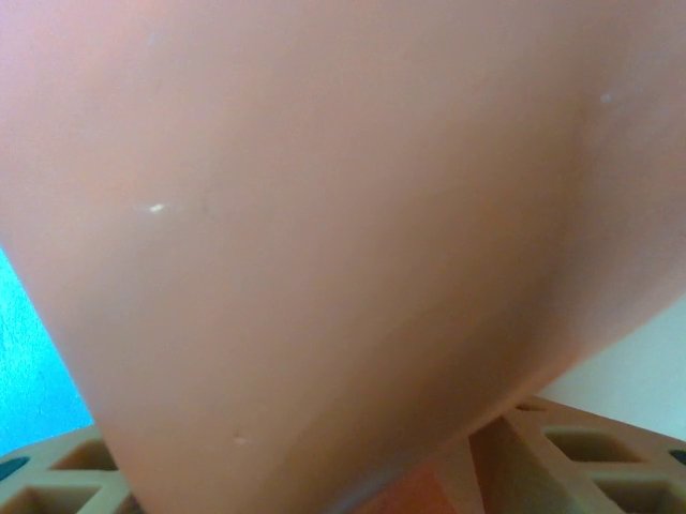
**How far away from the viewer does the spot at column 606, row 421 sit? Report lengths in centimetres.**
7.2 cm, roughly.

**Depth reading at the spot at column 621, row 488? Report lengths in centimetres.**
Maybe 5.9 cm.

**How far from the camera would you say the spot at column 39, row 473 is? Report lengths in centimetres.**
Its depth is about 6.1 cm.

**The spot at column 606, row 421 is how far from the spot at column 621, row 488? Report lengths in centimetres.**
It's about 1.6 cm.

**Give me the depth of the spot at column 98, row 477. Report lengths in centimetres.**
It's roughly 6.0 cm from the lens.

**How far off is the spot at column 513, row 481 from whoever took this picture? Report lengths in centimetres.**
7.1 cm from the camera.

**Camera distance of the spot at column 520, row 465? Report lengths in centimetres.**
Maybe 6.8 cm.

